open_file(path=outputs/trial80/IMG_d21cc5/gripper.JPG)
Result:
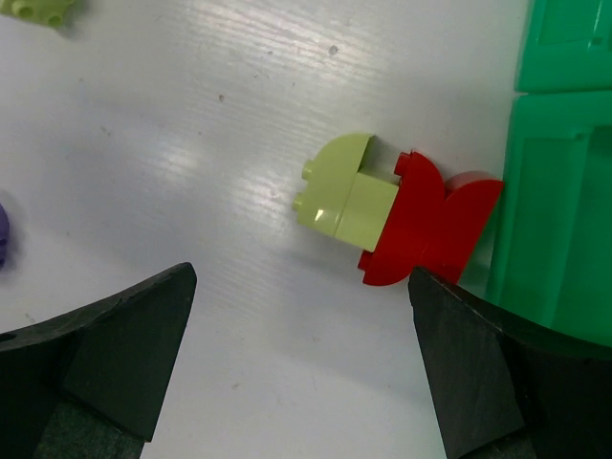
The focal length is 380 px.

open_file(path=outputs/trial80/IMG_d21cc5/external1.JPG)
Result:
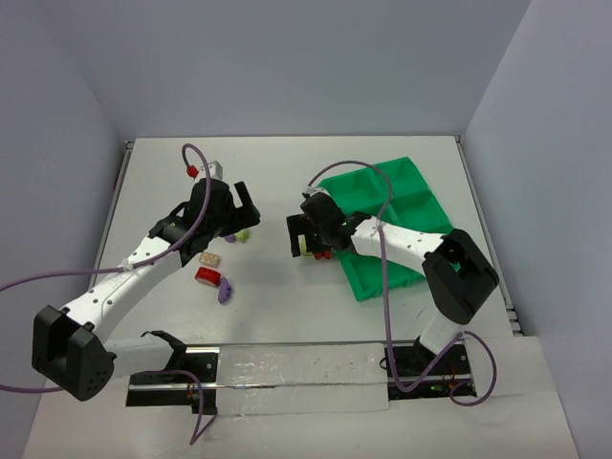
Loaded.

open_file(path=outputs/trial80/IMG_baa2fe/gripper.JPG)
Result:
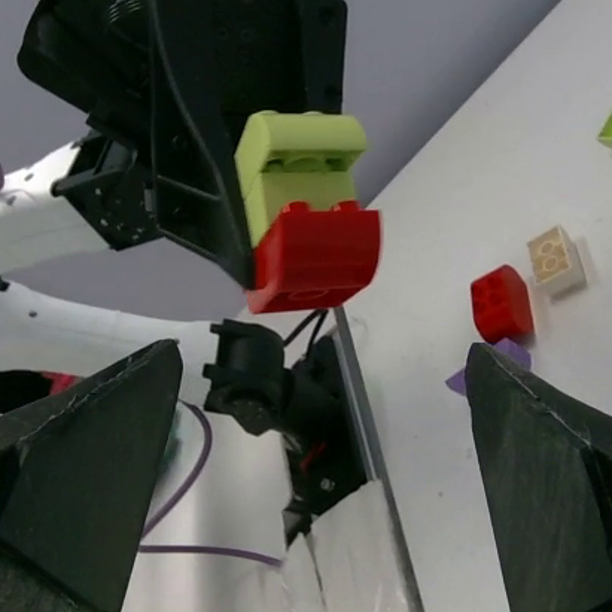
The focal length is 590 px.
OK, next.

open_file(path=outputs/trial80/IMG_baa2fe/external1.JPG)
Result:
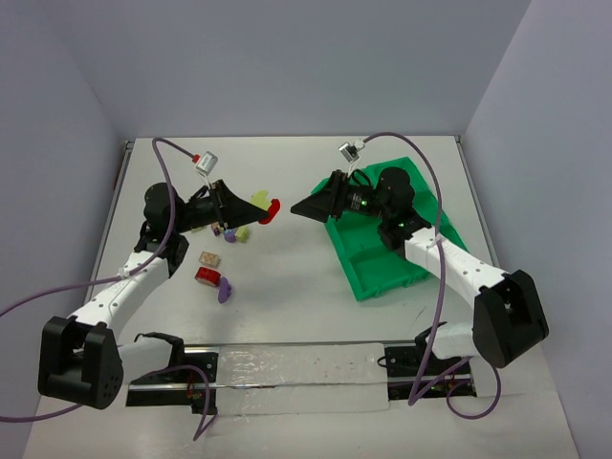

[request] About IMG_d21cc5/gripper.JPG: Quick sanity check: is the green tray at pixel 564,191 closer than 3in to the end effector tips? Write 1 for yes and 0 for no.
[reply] 0
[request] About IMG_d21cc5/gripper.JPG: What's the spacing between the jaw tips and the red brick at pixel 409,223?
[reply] 2.0in
